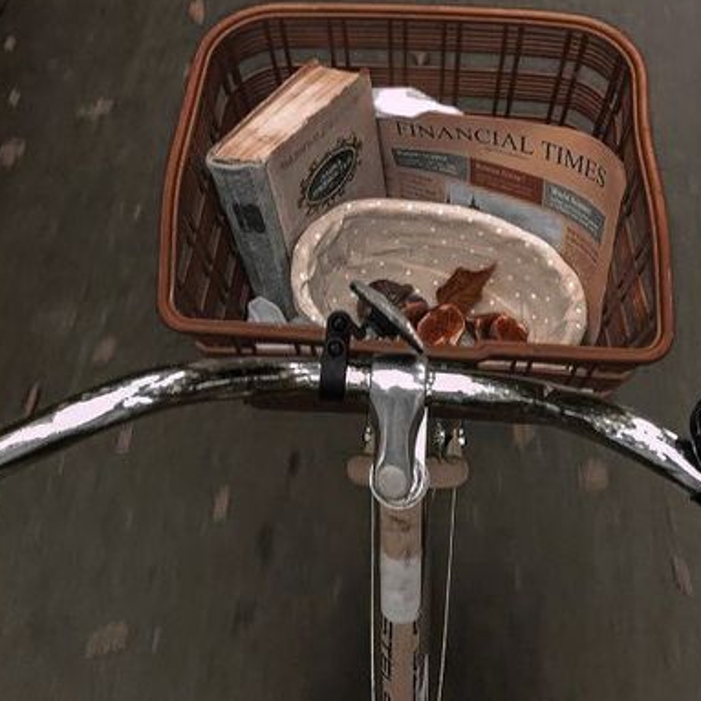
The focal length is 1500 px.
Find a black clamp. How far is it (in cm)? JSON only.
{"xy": [337, 355], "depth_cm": 76.9}
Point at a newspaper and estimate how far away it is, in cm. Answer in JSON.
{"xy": [511, 180], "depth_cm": 106.8}
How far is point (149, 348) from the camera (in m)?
1.456
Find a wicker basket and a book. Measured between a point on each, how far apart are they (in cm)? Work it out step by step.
Wicker basket: pixel (449, 74), depth ≈ 109.7 cm
Book: pixel (295, 169), depth ≈ 102.2 cm
Offset across the image ≈ 13.0 cm
Depth offset = 109.7 - 102.2 = 7.5 cm
Distance = sqrt(offset across the image^2 + depth offset^2) = sqrt(13.0^2 + 7.5^2) = 15.0 cm
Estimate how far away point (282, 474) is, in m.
1.371
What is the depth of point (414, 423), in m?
0.746
